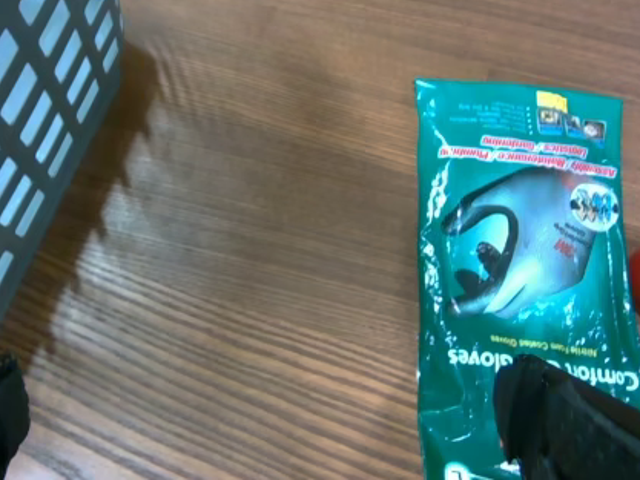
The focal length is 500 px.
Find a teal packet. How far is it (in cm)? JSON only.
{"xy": [521, 244], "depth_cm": 30.1}
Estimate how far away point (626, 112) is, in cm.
35.2
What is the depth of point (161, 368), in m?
0.29
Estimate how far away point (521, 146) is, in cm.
31.8
